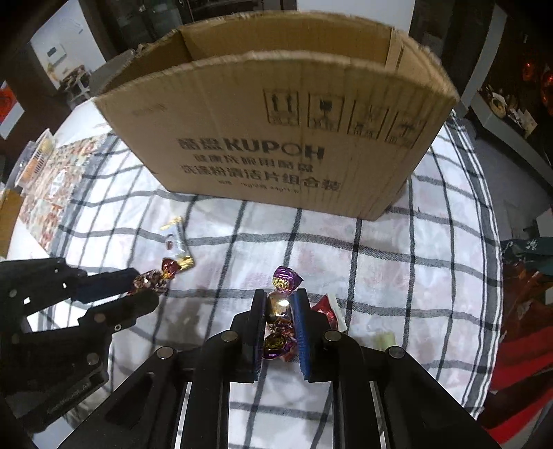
Between the point at column 410, row 133 and the point at column 282, row 282, the lens is nearest to the point at column 410, row 133.
From the viewpoint of this photo, the point at column 272, row 397 is 147 millimeters away.
Measured from the camera, the point at column 256, row 372 is 69 millimeters away.
In camera coordinates, the point at column 332, row 67 has a depth of 65 millimeters.
The depth of the point at column 349, row 231 is 196 millimeters.
The photo places the point at column 433, row 188 at a depth of 206 millimeters.
The distance separating the point at column 256, row 372 and the point at column 410, row 133 is roughly 131 millimeters.
Measured point to point, the point at column 332, row 67 and the point at column 272, row 397 are 226 millimeters apart.
